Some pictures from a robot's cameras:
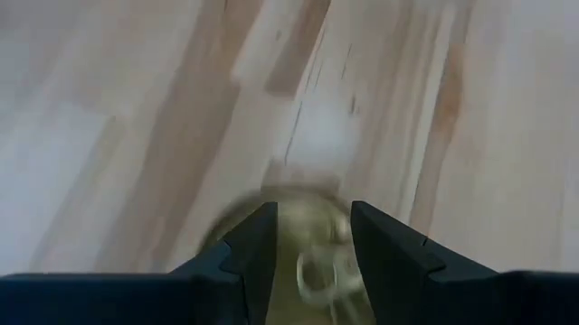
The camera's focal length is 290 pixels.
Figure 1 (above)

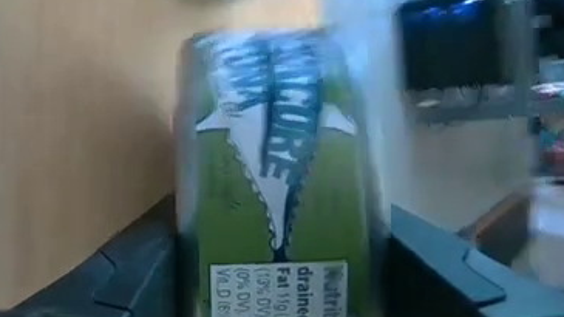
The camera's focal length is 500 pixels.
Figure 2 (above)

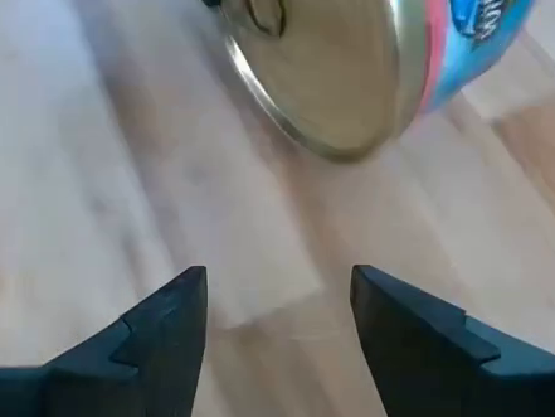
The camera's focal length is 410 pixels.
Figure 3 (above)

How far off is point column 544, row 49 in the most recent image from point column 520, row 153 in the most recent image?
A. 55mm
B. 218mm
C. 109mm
A
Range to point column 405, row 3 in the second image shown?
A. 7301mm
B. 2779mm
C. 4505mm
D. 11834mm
B
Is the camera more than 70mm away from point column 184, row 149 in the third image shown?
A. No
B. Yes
B
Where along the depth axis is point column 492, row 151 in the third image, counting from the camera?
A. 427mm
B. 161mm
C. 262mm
B
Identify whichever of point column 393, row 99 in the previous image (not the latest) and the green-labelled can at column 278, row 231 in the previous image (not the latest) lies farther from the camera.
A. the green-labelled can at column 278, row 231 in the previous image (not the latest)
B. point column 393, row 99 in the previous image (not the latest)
B
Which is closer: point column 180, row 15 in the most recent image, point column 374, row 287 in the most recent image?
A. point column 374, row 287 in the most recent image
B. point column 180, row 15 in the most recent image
A
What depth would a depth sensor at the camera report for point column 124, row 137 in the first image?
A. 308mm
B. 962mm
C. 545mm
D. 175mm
D
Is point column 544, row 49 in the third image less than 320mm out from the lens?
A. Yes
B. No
A
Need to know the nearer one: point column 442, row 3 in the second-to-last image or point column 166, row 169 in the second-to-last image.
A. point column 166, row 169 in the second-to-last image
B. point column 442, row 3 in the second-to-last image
A
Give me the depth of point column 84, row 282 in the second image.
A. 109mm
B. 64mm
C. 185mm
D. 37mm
B
